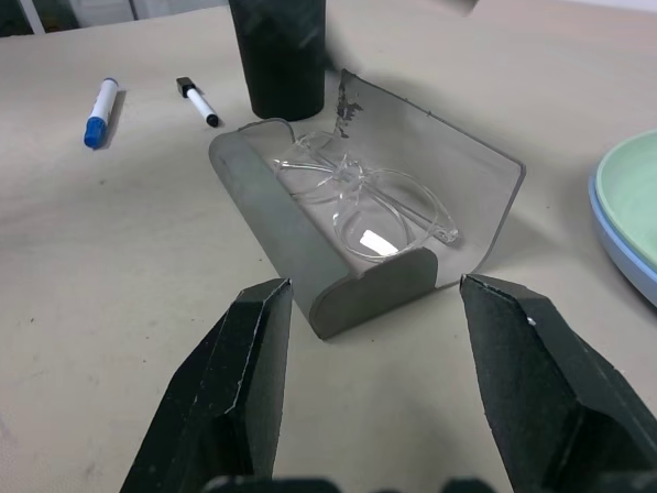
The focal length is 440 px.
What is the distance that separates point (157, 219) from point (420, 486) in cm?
18.2

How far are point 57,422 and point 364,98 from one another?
218 millimetres

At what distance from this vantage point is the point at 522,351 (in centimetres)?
7.4

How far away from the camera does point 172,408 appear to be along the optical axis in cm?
6.3

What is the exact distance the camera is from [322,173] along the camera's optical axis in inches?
10.20

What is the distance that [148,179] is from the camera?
0.268 m

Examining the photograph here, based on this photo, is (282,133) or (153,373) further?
(282,133)

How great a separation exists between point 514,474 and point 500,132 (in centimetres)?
26.1

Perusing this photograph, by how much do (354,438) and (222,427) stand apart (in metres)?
0.084

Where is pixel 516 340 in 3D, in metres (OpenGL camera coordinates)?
(0.033, -0.017, -0.076)

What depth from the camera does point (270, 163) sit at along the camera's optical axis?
0.268 meters

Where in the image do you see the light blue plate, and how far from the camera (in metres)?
[630, 274], 0.169 metres

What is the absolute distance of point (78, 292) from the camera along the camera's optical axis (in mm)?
195

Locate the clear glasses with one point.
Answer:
(361, 196)

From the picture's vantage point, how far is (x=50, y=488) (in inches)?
5.11

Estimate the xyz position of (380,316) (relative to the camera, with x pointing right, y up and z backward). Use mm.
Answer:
(21, -28, -175)

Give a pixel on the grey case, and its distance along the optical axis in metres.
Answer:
(309, 274), 0.166 metres

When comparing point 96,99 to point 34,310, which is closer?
point 34,310

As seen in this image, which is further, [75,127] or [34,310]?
[75,127]

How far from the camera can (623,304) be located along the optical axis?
6.82 inches
